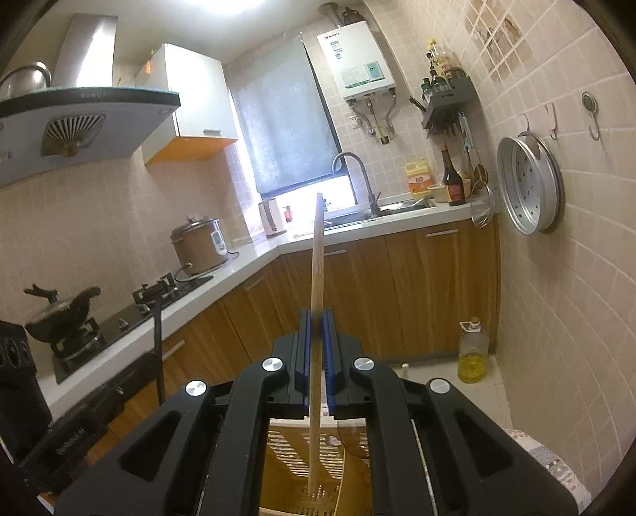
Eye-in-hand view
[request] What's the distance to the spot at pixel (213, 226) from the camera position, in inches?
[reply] Roughly 43.6 in from the viewpoint.
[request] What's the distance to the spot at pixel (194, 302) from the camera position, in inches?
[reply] Roughly 27.0 in from the viewpoint.
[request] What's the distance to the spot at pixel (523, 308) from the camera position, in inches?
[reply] Roughly 25.1 in from the viewpoint.
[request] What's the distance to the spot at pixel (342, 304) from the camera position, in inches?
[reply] Roughly 46.8 in from the viewpoint.
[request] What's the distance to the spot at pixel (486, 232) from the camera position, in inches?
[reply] Roughly 32.9 in from the viewpoint.
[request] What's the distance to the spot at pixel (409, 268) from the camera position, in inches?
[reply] Roughly 39.9 in from the viewpoint.
